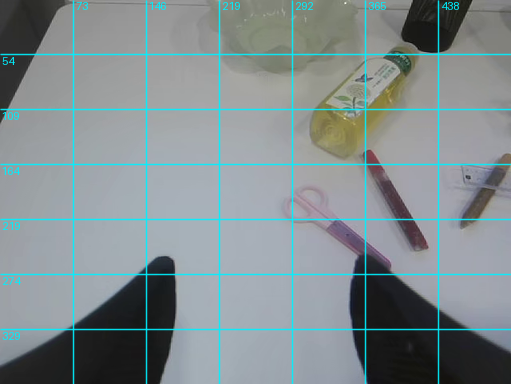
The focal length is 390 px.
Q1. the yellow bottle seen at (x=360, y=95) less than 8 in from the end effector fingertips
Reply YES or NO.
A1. NO

